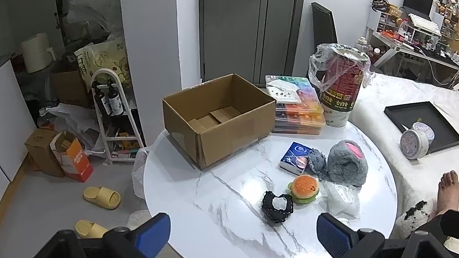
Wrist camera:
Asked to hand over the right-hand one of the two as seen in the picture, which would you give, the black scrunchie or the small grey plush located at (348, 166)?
the small grey plush

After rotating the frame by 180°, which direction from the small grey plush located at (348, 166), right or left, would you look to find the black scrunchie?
right

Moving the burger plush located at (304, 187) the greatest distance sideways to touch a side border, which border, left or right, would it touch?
left

